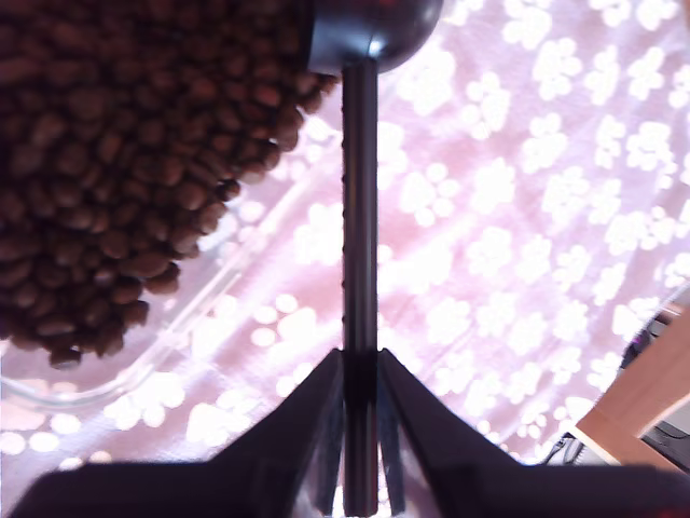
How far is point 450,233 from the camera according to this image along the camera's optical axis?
0.897 ft

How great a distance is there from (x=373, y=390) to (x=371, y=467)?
19mm

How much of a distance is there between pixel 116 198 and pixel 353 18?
0.281 ft

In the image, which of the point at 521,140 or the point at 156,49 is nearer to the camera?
the point at 156,49

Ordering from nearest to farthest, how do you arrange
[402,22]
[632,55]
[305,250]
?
[402,22]
[305,250]
[632,55]

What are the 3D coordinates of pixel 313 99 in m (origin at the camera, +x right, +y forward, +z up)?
(-0.014, 0.169, 0.056)

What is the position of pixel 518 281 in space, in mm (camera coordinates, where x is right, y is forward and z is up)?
(107, 316, -13)

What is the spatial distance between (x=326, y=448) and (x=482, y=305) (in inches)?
9.04

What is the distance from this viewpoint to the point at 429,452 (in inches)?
3.16

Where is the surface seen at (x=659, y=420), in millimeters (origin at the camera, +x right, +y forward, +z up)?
(283, 451, -146)

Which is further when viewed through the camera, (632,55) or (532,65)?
(632,55)

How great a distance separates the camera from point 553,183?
30.1 cm

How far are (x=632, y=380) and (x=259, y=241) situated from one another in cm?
42.0

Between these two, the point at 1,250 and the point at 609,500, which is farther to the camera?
the point at 1,250

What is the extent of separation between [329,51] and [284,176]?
0.326 feet

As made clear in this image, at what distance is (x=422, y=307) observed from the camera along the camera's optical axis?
28.3cm

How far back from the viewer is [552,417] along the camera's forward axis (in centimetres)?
39.1

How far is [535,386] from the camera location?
1.205ft

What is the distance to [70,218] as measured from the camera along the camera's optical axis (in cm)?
13.8

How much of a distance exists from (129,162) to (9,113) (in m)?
0.03

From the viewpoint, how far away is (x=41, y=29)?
0.13 metres

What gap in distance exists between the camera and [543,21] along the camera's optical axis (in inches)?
10.06

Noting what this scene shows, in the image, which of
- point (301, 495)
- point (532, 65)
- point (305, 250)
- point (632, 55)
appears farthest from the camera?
point (632, 55)
